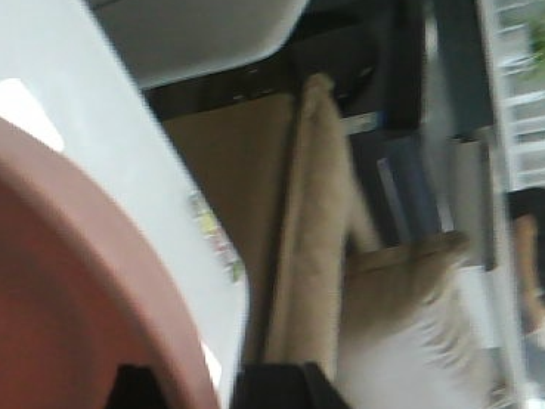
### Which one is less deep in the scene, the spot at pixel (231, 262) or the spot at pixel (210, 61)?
the spot at pixel (231, 262)

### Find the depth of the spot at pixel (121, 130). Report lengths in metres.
roughly 0.684 m

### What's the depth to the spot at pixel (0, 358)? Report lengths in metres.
roughly 0.154 m

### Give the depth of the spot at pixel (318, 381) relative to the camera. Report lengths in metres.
roughly 0.106 m

